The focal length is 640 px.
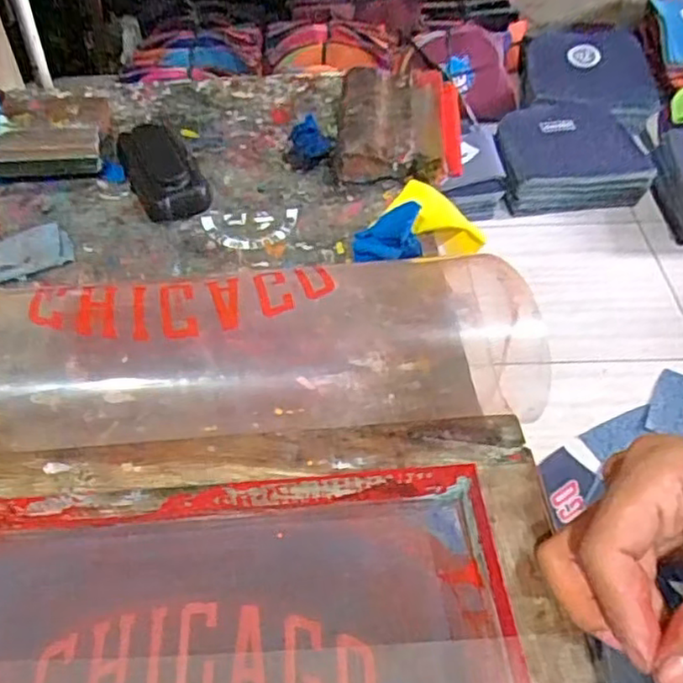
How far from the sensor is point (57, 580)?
308 mm

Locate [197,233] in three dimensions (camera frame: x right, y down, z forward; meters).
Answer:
(-0.112, -0.079, 0.497)

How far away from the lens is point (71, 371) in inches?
15.71

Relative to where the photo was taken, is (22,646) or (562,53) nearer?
(22,646)

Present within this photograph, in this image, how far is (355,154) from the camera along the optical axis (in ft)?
1.757

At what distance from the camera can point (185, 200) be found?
0.509m

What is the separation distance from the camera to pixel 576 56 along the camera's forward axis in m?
2.039

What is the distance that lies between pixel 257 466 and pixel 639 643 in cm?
17.7

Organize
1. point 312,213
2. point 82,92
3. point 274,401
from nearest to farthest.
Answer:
point 274,401, point 312,213, point 82,92

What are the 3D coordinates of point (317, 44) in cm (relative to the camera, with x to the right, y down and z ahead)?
(-7.8, -73.6, 177.3)

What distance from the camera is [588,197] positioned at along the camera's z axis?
169.2cm

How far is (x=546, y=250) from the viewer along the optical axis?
1597 millimetres

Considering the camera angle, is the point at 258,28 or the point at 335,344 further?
the point at 258,28

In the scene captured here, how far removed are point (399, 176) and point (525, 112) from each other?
1440 mm

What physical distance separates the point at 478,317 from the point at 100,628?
302 mm

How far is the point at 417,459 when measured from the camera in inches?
12.66

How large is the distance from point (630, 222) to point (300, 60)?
0.891 meters

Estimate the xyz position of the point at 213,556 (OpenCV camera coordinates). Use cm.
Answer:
(-6.8, 11.3, 32.0)

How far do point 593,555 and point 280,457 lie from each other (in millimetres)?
148

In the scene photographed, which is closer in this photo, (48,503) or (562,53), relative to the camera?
(48,503)

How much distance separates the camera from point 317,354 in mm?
420

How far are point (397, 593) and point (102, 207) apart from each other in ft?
1.239

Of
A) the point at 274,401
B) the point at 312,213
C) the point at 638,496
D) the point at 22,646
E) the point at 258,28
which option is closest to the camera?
the point at 638,496
